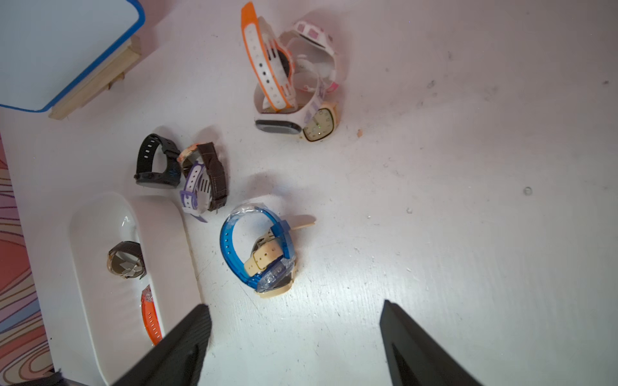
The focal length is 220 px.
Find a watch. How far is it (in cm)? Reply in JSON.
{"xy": [166, 180], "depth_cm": 26.3}
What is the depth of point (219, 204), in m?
0.250
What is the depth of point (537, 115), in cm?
15.3
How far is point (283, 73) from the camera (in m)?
0.167
